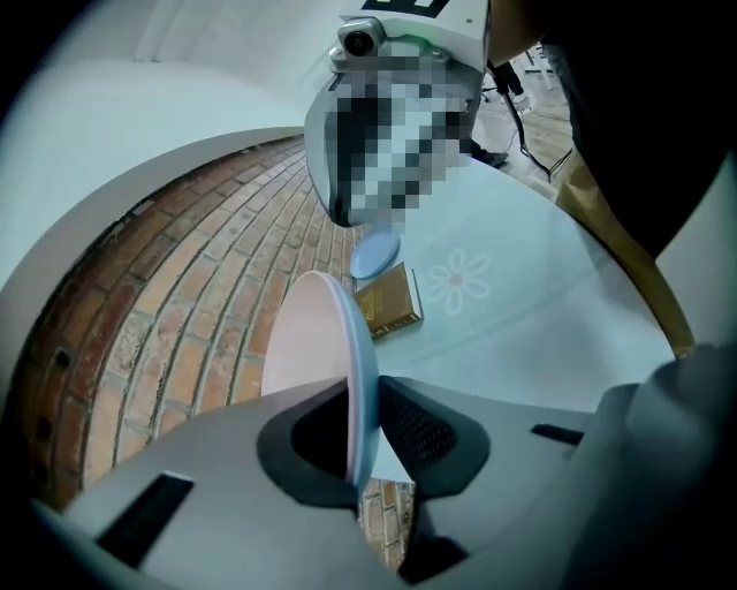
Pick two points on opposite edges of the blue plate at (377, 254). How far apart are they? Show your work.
Actual size ≈ 24.6 cm
Opposite edges: (351, 275), (394, 232)
Size in pixels = √((394 − 351)² + (275 − 232)²) = 61 px
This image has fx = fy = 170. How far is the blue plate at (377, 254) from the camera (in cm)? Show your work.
Depth = focal length × actual size ÷ size in pixels = 170 × 24.6 ÷ 61 = 68.6 cm
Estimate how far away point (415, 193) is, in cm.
8.4
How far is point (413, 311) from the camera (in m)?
0.40
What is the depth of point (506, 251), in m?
0.32
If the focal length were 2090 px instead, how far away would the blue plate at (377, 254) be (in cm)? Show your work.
Depth = focal length × actual size ÷ size in pixels = 2090 × 24.6 ÷ 61 = 842.9 cm
